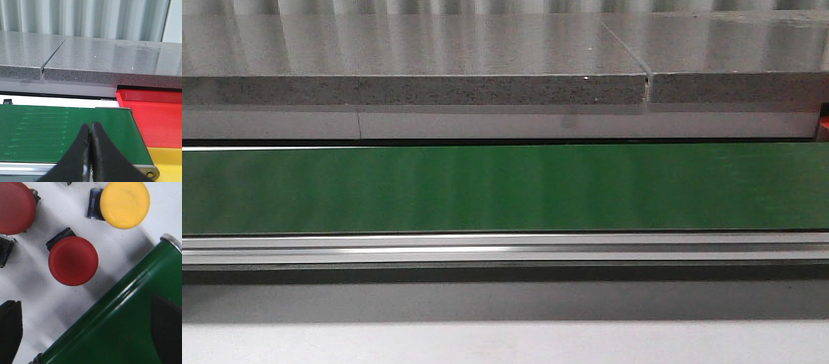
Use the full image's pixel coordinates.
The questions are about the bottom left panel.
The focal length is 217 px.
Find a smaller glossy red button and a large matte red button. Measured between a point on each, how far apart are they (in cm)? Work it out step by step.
Smaller glossy red button: pixel (73, 261), depth ~ 16.5 cm
Large matte red button: pixel (7, 205), depth ~ 15.0 cm
Gap in the image plane ~ 5.8 cm
Depth gap = 16.5 - 15.0 = 1.5 cm
Distance = sqrt(gap in the image plane**2 + depth gap**2) = sqrt(5.8**2 + 1.5**2) = 6.0 cm
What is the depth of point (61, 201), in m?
0.23
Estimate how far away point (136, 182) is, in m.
0.16
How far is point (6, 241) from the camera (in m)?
0.20
